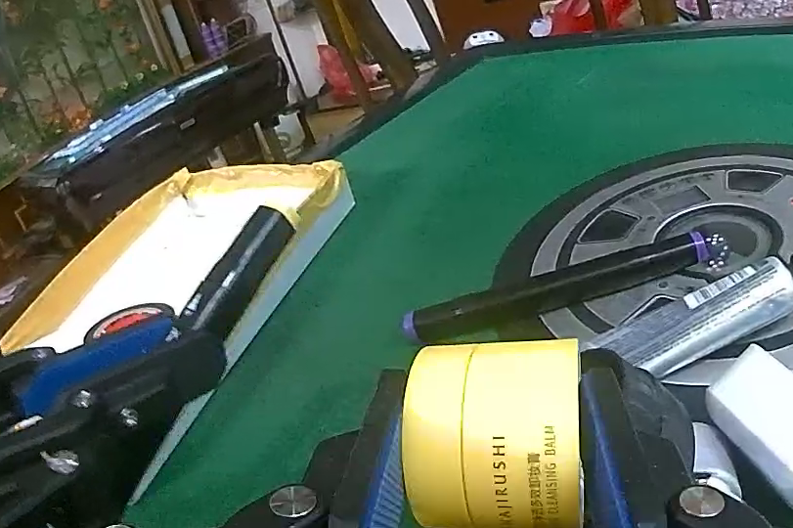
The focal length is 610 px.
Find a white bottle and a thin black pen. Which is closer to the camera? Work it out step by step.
White bottle: pixel (788, 447), depth ≈ 13.4 cm
Thin black pen: pixel (553, 290), depth ≈ 27.3 cm
Compare the depths: 13.4 < 27.3
Closer: white bottle
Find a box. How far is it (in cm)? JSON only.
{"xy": [113, 281], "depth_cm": 40.2}
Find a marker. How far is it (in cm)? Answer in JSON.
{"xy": [245, 261], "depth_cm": 17.4}
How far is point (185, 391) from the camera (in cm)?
14.1
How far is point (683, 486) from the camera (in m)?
0.080
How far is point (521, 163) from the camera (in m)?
0.433
